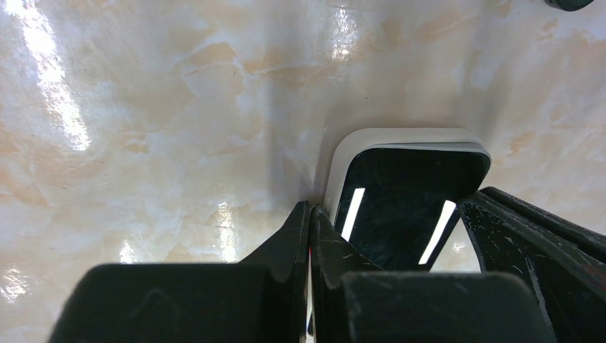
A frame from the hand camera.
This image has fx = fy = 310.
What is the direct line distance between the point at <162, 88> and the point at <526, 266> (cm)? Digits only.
15.1

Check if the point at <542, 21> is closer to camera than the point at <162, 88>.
no

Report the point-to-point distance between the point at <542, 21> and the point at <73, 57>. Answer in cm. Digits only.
17.4

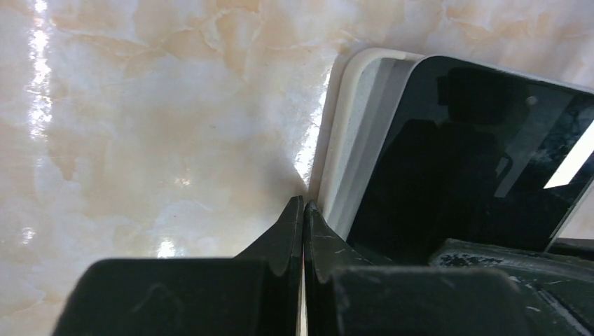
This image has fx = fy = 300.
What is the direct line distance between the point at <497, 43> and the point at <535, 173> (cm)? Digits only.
6.5

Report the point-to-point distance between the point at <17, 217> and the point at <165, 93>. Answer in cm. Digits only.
7.8

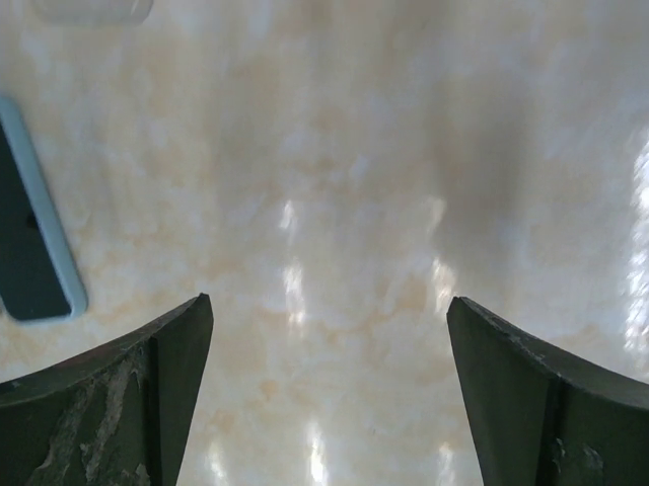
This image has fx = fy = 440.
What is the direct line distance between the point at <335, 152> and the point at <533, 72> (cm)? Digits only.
8.9

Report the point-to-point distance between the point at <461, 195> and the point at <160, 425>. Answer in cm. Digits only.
14.5

